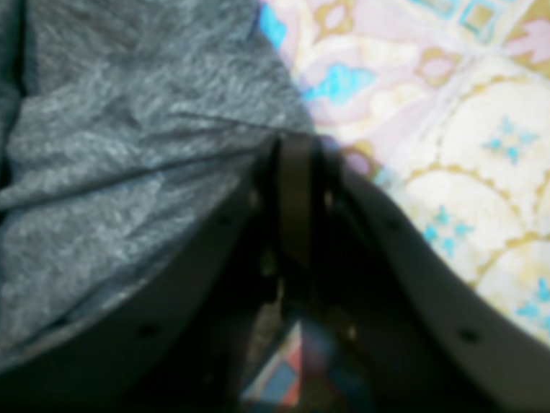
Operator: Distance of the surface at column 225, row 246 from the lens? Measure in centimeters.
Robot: 7.5 cm
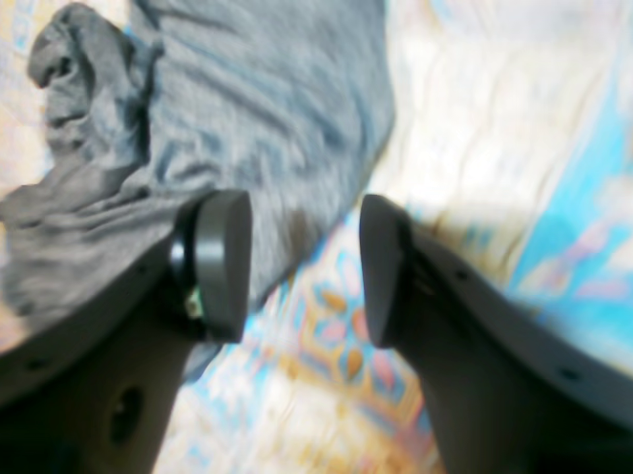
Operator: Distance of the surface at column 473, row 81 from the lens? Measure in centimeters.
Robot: 16.5 cm
